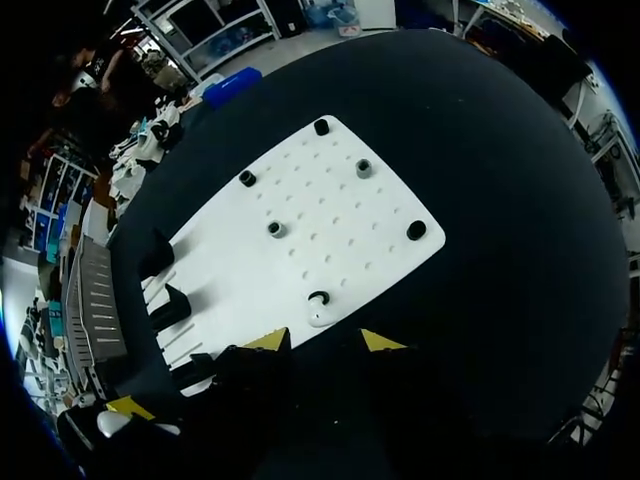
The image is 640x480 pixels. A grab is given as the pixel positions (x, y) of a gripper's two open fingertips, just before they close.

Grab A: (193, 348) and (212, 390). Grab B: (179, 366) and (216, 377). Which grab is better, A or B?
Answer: A

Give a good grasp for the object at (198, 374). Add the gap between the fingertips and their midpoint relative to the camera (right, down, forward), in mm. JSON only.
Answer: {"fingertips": [[191, 348], [213, 389]], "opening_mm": 43, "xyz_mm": [-111, 108, 146]}

